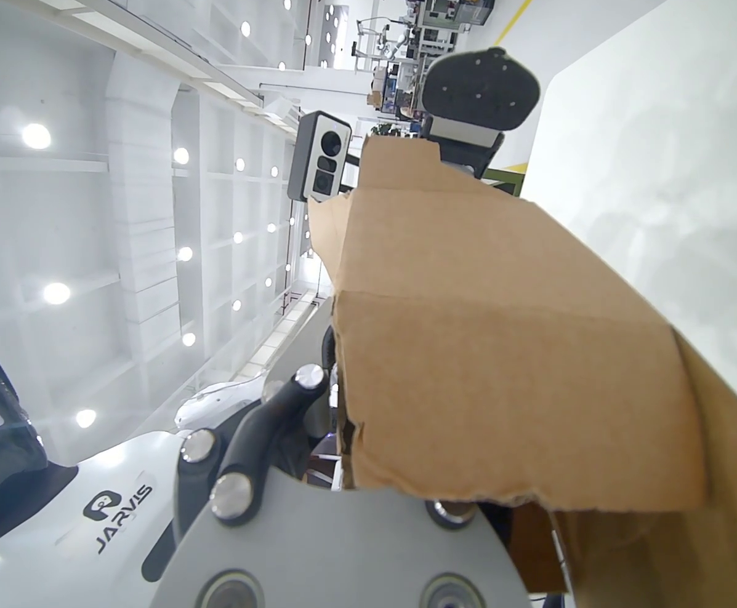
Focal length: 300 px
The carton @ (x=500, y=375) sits 0.06 m from the camera.
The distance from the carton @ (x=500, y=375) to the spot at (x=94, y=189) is 5.34 m.
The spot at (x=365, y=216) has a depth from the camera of 0.10 m.
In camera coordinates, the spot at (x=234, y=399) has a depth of 0.49 m.
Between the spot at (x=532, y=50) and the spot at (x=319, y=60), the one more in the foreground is the spot at (x=532, y=50).
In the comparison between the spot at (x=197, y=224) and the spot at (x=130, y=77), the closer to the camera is the spot at (x=130, y=77).
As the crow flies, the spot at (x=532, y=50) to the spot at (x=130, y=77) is 4.94 m.
